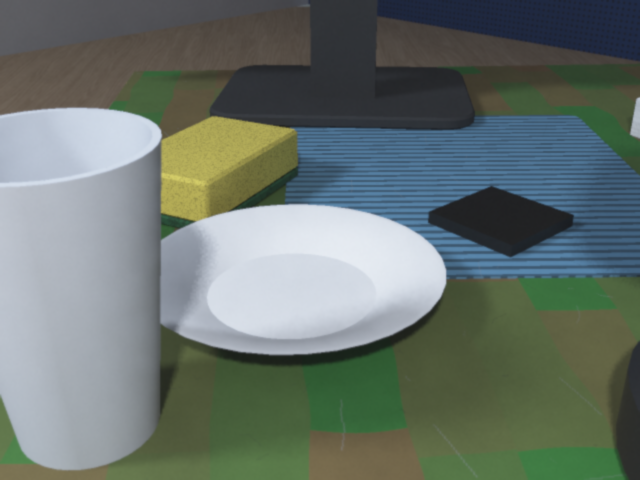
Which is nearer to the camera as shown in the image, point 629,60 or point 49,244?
point 49,244

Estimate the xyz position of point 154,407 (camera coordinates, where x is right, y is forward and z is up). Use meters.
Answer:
(-0.062, 0.291, -0.063)

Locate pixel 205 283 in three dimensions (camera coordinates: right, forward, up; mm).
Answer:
(-57, 386, -22)

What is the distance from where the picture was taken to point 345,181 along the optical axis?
52.0cm

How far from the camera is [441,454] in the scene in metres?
0.284

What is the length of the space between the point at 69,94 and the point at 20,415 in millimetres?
2942

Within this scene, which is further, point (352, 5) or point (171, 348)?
point (352, 5)

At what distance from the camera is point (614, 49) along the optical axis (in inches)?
138.24

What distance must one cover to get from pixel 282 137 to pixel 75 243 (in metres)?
0.283

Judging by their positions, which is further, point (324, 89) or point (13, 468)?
point (324, 89)

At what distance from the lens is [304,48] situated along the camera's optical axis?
12.182 feet

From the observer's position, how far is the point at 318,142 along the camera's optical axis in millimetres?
592

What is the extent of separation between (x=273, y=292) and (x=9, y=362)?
150 millimetres

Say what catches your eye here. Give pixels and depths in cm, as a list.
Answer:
- monitor (346, 82): 66.0 cm
- plate (296, 279): 39.2 cm

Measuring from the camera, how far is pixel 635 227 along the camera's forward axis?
17.87 inches

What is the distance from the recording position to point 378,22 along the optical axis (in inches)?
168.83

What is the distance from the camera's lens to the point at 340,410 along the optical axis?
0.307 meters
